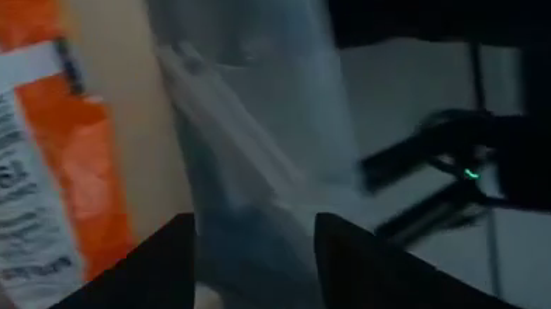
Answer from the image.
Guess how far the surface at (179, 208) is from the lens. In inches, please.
10.3 in.
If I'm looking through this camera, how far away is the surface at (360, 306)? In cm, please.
8.2 cm.
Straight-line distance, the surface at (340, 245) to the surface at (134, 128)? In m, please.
0.181 m.
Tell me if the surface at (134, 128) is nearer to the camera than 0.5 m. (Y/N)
Y.
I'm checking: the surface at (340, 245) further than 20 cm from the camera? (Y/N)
N.
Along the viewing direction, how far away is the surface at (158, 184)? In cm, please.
25.3 cm.
